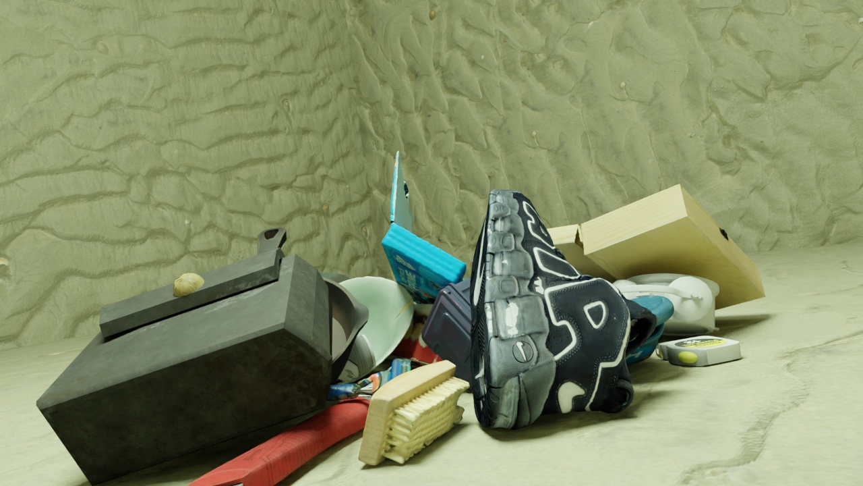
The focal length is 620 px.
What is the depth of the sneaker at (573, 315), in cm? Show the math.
Opposite edges: (511, 190), (511, 429)
True size across the line of sight ≈ 20.4 cm
Size in the image = 429 - 190 = 239 px
Distance = focal length * true size / size in the image = 620 * 20.4 / 239 = 52.9 cm
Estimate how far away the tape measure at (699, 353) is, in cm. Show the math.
Opposite edges: (658, 357), (740, 345)
True size across the line of sight ≈ 8.2 cm
Size in the image = sqrt((740 - 658)^2 + (357 - 345)^2) = 83 px
Distance = focal length * true size / size in the image = 620 * 8.2 / 83 = 61.3 cm
